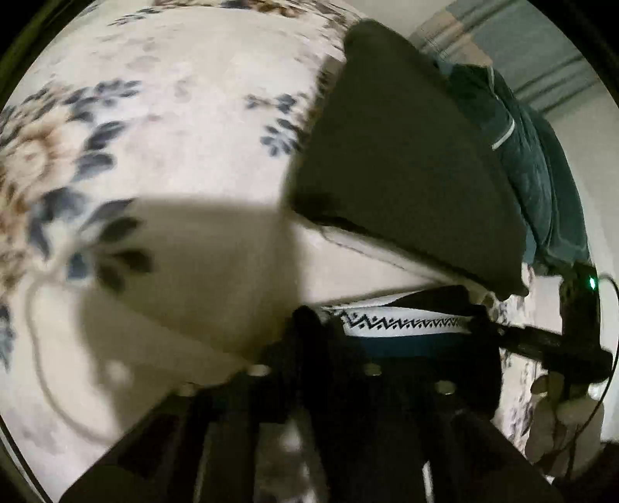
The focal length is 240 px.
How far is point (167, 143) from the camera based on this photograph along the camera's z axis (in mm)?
87

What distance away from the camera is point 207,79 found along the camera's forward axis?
10.6 cm

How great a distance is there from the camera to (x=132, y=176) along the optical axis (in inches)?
3.03

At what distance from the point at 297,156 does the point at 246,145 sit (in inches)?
1.20

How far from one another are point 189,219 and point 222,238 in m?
0.017

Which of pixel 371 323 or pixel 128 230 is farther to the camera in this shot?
pixel 371 323

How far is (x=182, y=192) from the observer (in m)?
0.089

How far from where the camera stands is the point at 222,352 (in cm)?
8.6

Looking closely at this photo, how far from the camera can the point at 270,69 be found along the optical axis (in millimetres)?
138

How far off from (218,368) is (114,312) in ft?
0.156

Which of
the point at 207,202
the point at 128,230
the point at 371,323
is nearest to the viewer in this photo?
the point at 128,230

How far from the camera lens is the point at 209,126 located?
10.1 centimetres

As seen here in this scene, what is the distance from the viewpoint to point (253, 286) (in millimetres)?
98

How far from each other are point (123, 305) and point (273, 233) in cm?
7.4

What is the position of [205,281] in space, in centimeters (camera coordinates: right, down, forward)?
(-4.1, 0.7, 8.8)

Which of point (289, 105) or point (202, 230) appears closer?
point (202, 230)

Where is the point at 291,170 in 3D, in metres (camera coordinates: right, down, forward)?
(-0.010, -0.052, 0.122)

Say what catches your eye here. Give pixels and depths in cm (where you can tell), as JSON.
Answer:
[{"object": "small dark garment", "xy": [406, 170]}, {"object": "dark teal cloth", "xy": [534, 163]}, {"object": "floral bed cover", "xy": [155, 116], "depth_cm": 8.5}]
